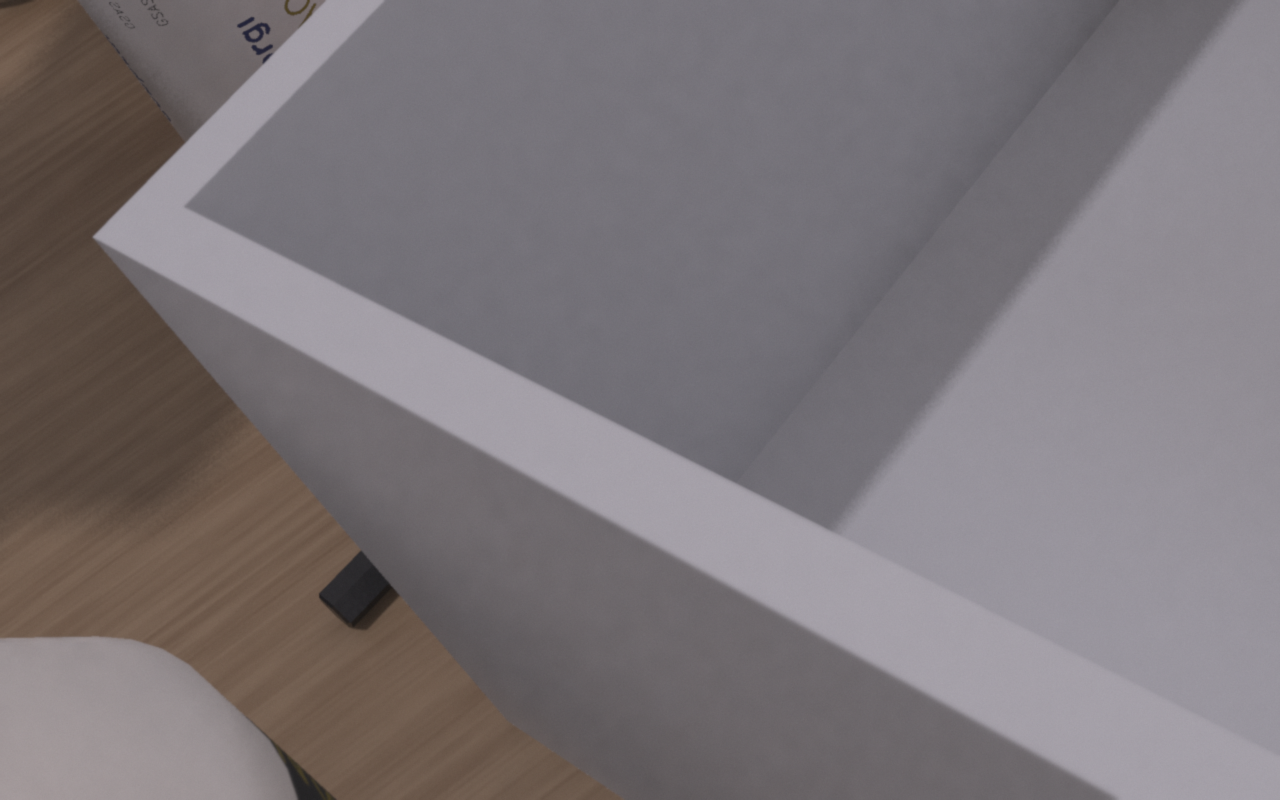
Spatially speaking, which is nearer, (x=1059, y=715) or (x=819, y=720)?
(x=1059, y=715)

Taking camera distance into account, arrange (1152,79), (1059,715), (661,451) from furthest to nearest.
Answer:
(1152,79), (661,451), (1059,715)

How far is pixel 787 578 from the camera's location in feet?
0.487

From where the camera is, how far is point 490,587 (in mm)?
217

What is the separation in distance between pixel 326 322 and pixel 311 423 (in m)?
0.027

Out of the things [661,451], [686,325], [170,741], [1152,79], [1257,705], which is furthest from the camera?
[1152,79]

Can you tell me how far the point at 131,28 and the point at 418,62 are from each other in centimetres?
13.1

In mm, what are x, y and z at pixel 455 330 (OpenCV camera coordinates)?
(-24, -9, 244)

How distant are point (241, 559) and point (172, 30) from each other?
3.80 inches

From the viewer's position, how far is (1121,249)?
0.307m

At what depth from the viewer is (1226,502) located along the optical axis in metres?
0.272

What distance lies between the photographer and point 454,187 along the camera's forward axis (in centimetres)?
23.4

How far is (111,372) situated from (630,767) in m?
0.177

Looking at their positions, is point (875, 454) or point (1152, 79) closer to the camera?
point (875, 454)

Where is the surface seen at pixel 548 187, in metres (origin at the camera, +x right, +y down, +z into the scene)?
(-0.012, -0.029, 0.247)

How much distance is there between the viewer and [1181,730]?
0.129 meters

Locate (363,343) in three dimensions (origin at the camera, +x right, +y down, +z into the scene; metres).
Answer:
(-0.027, -0.006, 0.182)

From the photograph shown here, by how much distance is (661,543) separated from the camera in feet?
0.508

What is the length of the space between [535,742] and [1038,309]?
0.356ft

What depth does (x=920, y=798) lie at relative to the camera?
164 millimetres

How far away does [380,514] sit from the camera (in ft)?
0.743

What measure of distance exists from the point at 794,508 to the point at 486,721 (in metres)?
0.061
